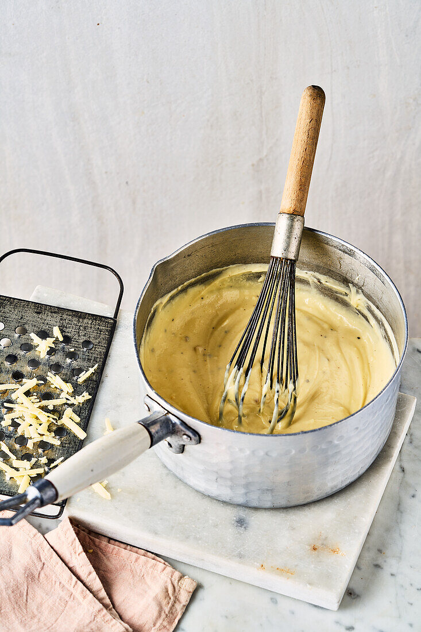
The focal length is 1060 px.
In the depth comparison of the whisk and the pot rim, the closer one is the pot rim.
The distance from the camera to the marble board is 0.731 meters.
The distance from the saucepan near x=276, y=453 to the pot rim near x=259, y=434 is 0.026 meters.
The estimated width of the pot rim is 0.172 meters.
